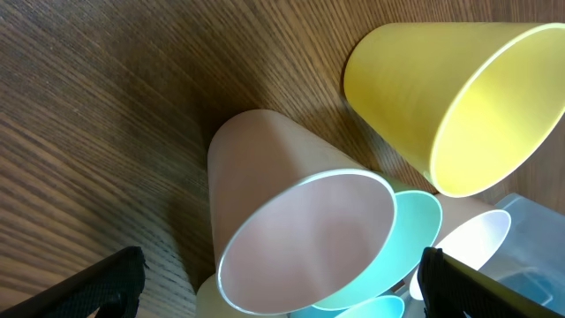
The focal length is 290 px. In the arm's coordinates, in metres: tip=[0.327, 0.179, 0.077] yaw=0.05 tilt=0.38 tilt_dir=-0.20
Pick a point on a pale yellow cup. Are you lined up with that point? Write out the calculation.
Pale yellow cup: at (454, 85)
Going straight down, the gripper lands at: (225, 140)
Gap right in the picture ≈ 0.070 m
Gap up in the picture ≈ 0.050 m
Picture right, in the arm's axes = (cos(yaw), sin(yaw)) = (cos(0.05), sin(0.05)) = (0.999, 0.050)
Picture up, in the arm's axes = (-sin(yaw), cos(yaw)) = (-0.050, 0.999)
Move = gap right * picture right + gap up * picture up = 0.070 * (0.999, 0.050) + 0.050 * (-0.050, 0.999) = (0.067, 0.053) m
Goal = tip + move = (0.327, 0.179) + (0.067, 0.053) = (0.394, 0.232) m
Length of the move = sqrt(0.067^2 + 0.053^2) = 0.085 m
Lined up (within 0.02 m)? 0.085 >= 0.02, so no
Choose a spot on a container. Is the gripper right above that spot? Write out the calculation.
Container: at (303, 207)
Going straight down, the gripper lands at: (225, 140)
Gap right in the picture ≈ 0.035 m
Gap up in the picture ≈ -0.032 m
Picture right, in the arm's axes = (cos(yaw), sin(yaw)) = (cos(0.05), sin(0.05)) = (0.999, 0.050)
Picture up, in the arm's axes = (-sin(yaw), cos(yaw)) = (-0.050, 0.999)
Move = gap right * picture right + gap up * picture up = 0.035 * (0.999, 0.050) + (-0.032) * (-0.050, 0.999) = (0.037, -0.030) m
Goal = tip + move = (0.327, 0.179) + (0.037, -0.030) = (0.364, 0.149) m
Length of the move = sqrt(0.037^2 + (-0.030)^2) = 0.048 m
Lined up (within 0.02 m)? 0.048 >= 0.02, so no
